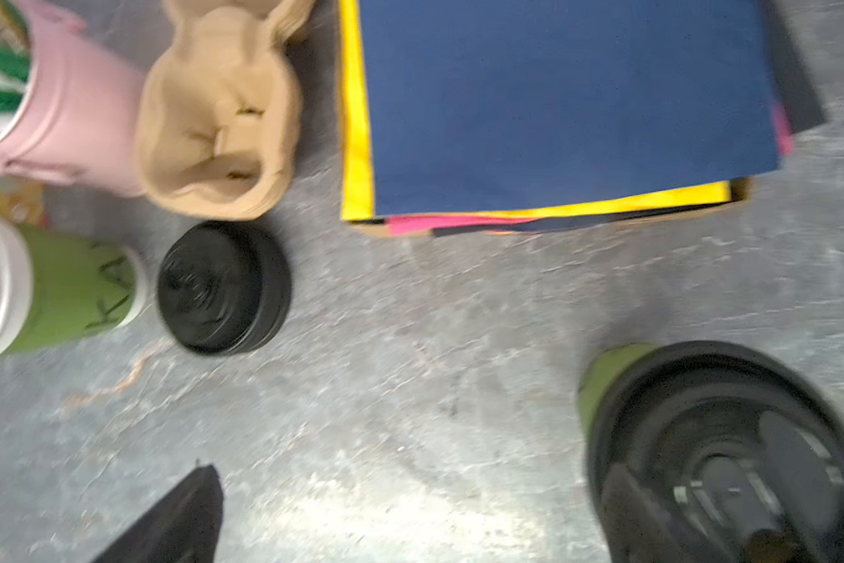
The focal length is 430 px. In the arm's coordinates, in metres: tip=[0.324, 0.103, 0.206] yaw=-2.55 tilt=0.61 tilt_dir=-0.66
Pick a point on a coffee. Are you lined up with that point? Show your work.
Coffee: at (722, 461)
Spot straight below the gripper: (469, 360)
Gap right in the picture ≈ 0.093 m
Gap up in the picture ≈ -0.013 m
Picture right, in the arm's axes = (cos(yaw), sin(yaw)) = (cos(-2.55), sin(-2.55)) = (-0.830, -0.558)
Picture up, in the arm's axes = (-sin(yaw), cos(yaw)) = (0.558, -0.830)
Move = gap right · picture right + gap up · picture up = 0.093 · (-0.830, -0.558) + (-0.013) · (0.558, -0.830) = (-0.084, -0.041) m
New position = tip + move = (0.324, 0.103) + (-0.084, -0.041) = (0.240, 0.062) m
Length of the move = √((-0.084)² + (-0.041)²) = 0.093 m
Lined up (within 0.02 m)? 0.093 ≥ 0.02, so no
